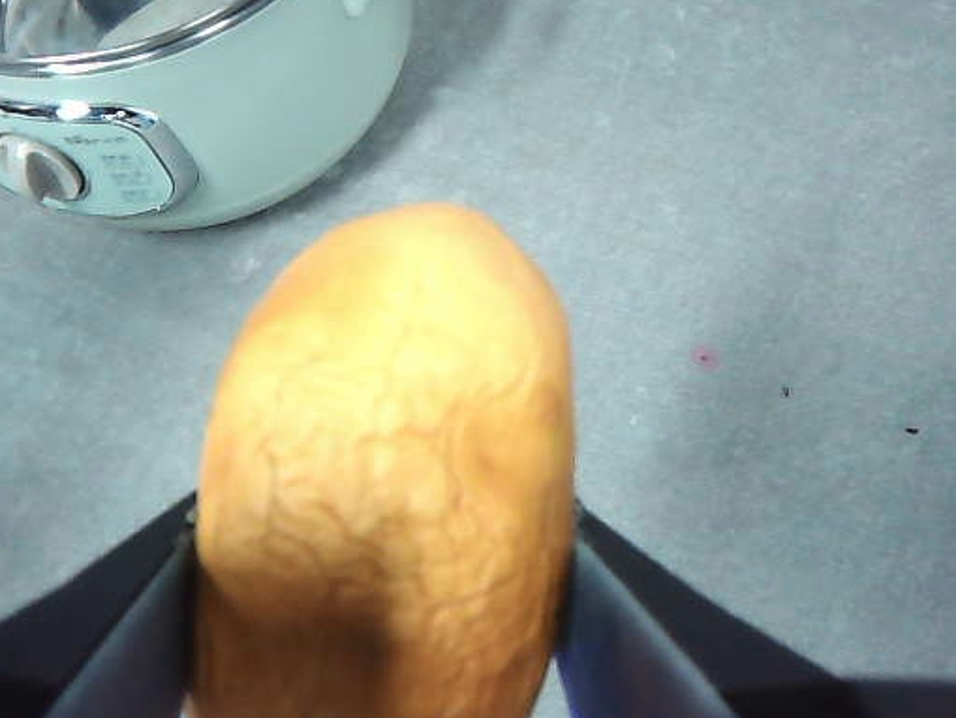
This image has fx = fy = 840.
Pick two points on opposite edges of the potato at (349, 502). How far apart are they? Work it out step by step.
True size ~ 4.7 cm
Edges: (200, 497), (574, 511)
Size in the image = sqrt((574 - 200)**2 + (511 - 497)**2) = 374 px
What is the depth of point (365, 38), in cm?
38.7
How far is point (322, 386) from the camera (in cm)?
9.6
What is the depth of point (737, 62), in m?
0.450
